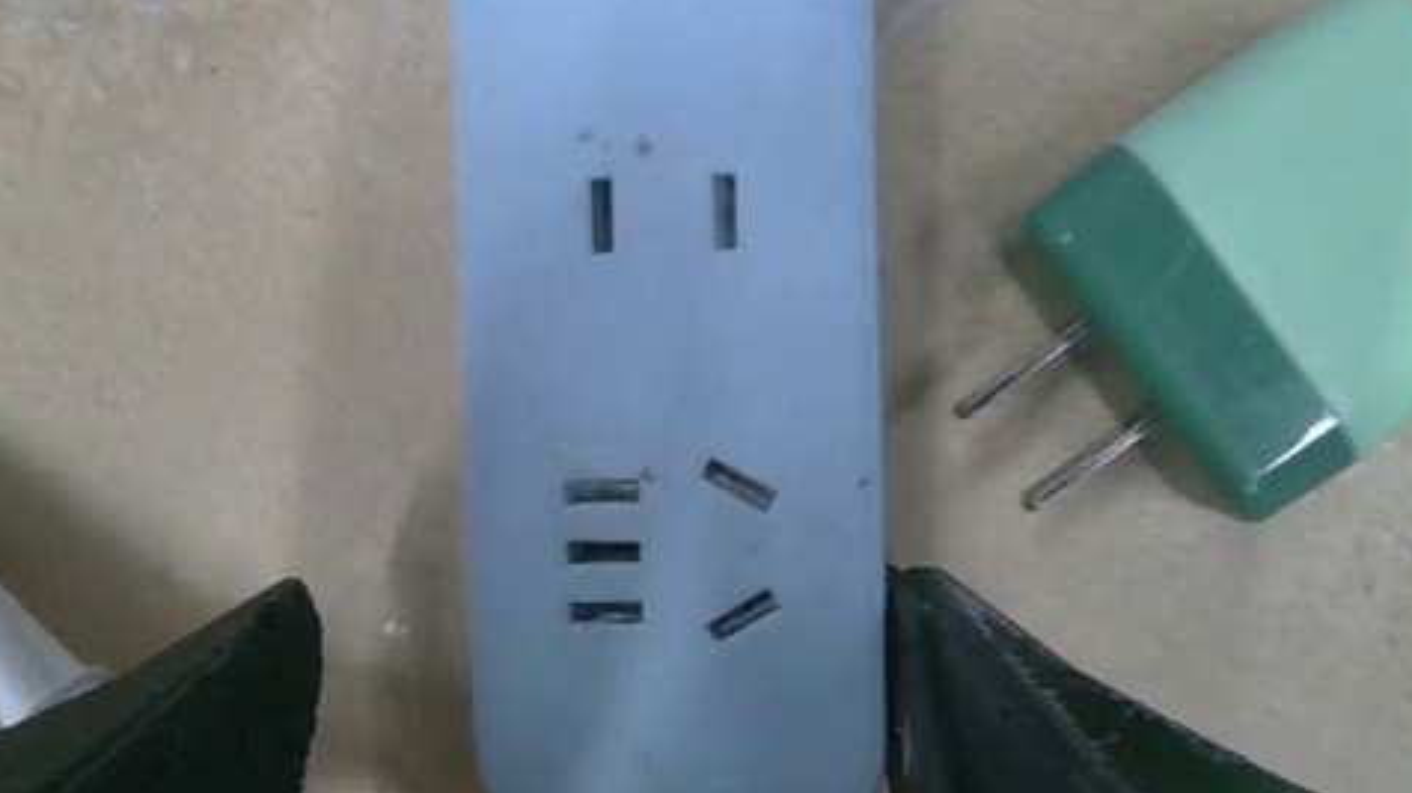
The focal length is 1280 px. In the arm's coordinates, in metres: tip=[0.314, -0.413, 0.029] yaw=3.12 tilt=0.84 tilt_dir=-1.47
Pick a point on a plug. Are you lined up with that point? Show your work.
Plug: pixel (1315, 239)
Spot straight below the gripper: (613, 591)
Error right in the image ~ 0.073 m
Error up in the image ~ 0.040 m
Image right, in the arm's axes = (cos(yaw), sin(yaw)) = (cos(3.12), sin(3.12)) = (-1.000, 0.022)
Image up, in the arm's axes = (-sin(yaw), cos(yaw)) = (-0.022, -1.000)
Move = error right * image right + error up * image up = 0.073 * (-1.000, 0.022) + 0.040 * (-0.022, -1.000) = (-0.074, -0.038) m
Target = tip + move = (0.314, -0.413) + (-0.074, -0.038) = (0.240, -0.451) m
Length of the move = sqrt((-0.074)**2 + (-0.038)**2) = 0.083 m
Lined up (within 0.02 m)? 0.083 >= 0.02, so no
